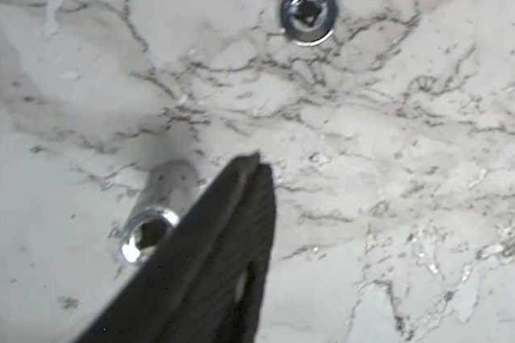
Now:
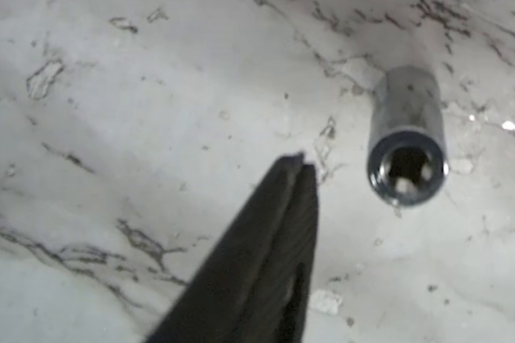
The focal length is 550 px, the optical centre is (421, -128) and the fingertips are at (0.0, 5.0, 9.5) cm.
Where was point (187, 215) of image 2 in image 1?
[7, 342]
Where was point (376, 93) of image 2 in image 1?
[146, 189]
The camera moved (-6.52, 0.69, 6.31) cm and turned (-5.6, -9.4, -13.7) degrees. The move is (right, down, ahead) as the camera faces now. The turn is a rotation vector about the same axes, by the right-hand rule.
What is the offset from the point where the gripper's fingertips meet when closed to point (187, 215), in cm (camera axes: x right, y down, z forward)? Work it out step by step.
In image 1: (7, 342)
Lens distortion: small
Corrected for the turn = (7, 342) rotated by (5.6, 9.4, 13.7) degrees = (79, 133)
Disparity in x = 79 − 187 = -108 px
Pixels from centre = 79 − 421 = -342 px
Depth = (focal length × move right − pixels from centre × move ahead) ÷ disparity = (550 × (-6.52) − (-342) × 6.31) ÷ (-108) = (-3586 − (-2158.02)) ÷ (-108) = -1427.98 ÷ (-108) = 13.2 cm
Right of the camera ≈ -5.7 cm
Down from the camera ≈ 7.7 cm
From the fingertips = (right, down, depth) − fingertips = (-5.7, 7.7, 13.2) − (0.0, 5.0, 9.5) = (-5.7, 2.7, 3.7) cm
Between the fingers? no
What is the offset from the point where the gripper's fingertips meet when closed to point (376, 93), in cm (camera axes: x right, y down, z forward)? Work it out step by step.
In image 1: (146, 189)
Lens distortion: small
Corrected for the turn = (146, 189) rotated by (5.6, 9.4, 13.7) degrees = (207, 48)
Disparity in x = 207 − 376 = -169 px
Pixels from centre = 207 − 421 = -214 px
Depth = (focal length × move right − pixels from centre × move ahead) ÷ disparity = (550 × (-6.52) − (-214) × 6.31) ÷ (-169) = (-3586 − (-1350.34)) ÷ (-169) = -2235.66 ÷ (-169) = 13.2 cm
Right of the camera ≈ -1.1 cm
Down from the camera ≈ 5.0 cm
From the fingertips = (right, down, depth) − fingertips = (-1.1, 5.0, 13.2) − (0.0, 5.0, 9.5) = (-1.1, 0.0, 3.7) cm
Between the fingers? no
